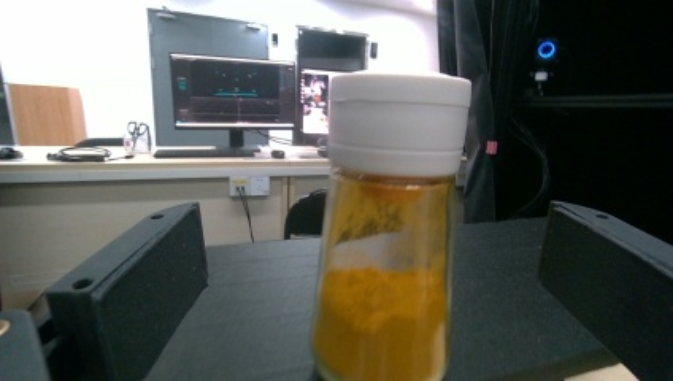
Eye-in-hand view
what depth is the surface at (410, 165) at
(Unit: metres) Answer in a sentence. Looking through the camera, the surface at (410, 165) is about 0.13 meters away.
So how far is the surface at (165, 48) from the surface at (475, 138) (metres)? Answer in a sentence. Between the surface at (165, 48) and the surface at (475, 138), the distance is 2.87 meters.
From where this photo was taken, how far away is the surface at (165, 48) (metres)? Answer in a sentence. Measured from the camera, the surface at (165, 48) is 3.10 meters away.
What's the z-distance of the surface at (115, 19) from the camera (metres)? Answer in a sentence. The surface at (115, 19) appears at a camera distance of 3.00 meters.
